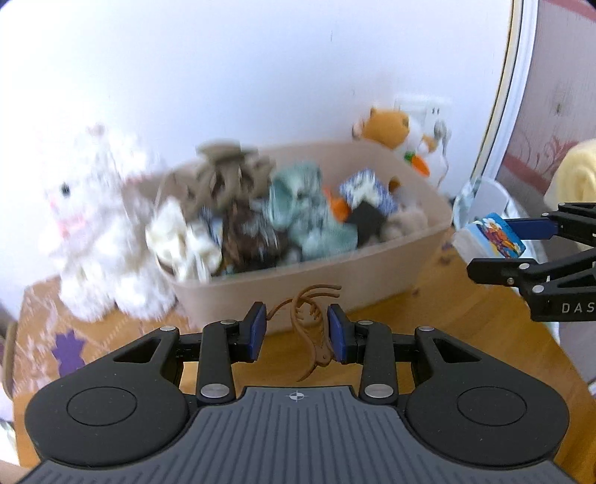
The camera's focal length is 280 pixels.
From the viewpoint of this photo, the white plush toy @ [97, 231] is 22.6 centimeters away.
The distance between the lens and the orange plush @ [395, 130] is 38.9 centimeters.
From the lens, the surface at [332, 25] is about 30.9 centimeters away.
